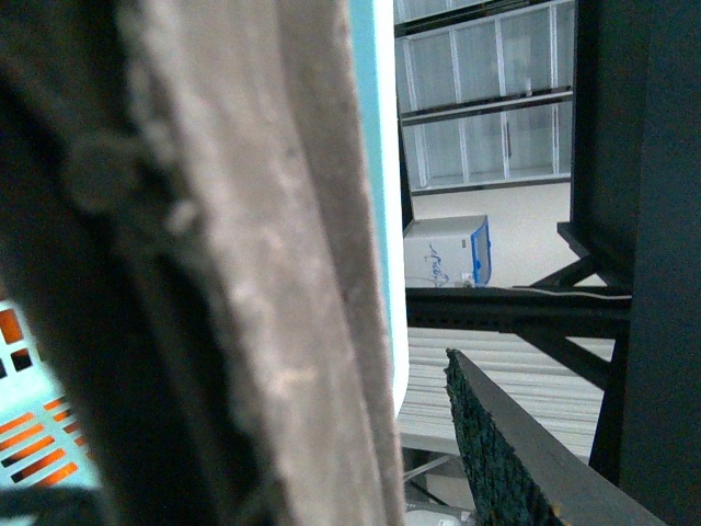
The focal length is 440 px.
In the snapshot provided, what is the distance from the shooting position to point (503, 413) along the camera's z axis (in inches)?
3.16

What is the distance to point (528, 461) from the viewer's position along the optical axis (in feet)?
0.227

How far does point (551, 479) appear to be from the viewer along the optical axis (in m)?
0.066

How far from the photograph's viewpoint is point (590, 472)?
0.067 metres

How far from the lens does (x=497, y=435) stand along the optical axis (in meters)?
0.077

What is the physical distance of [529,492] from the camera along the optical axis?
0.067 m
